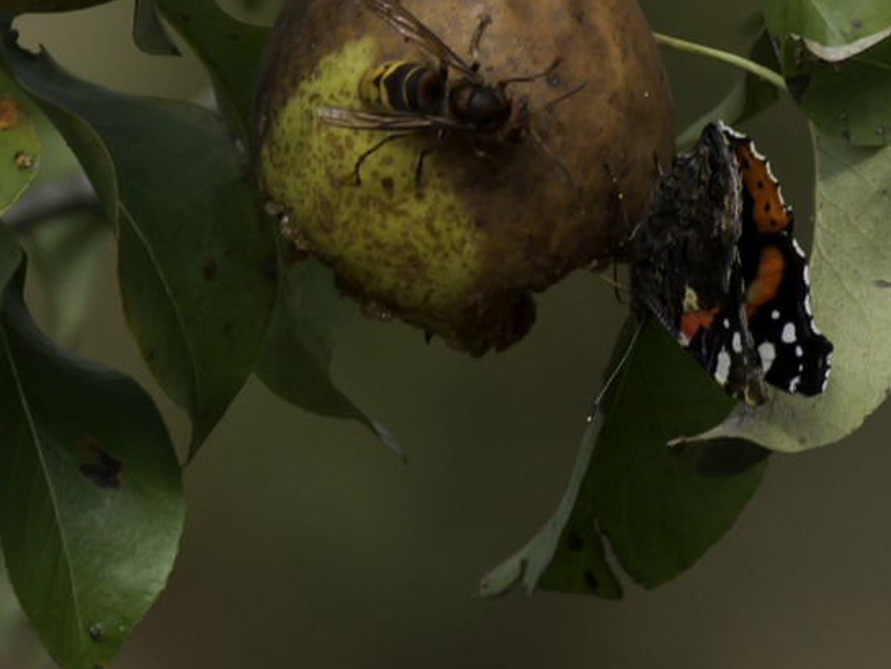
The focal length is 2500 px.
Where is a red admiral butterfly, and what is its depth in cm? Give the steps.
Location: (731, 269)
Edge pixels: (689, 152), (775, 388)
Apparent size = sqrt((775 - 689)^2 + (388 - 152)^2) = 251 px
Actual size: about 2.9 cm
Distance from the camera = focal length * actual size / apparent size = 2500 * 2.9 / 251 = 28.9 cm
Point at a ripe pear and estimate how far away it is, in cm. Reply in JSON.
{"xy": [523, 51], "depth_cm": 28.8}
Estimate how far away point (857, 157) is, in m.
0.316
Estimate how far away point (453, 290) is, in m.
0.293
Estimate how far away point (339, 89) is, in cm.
28.8
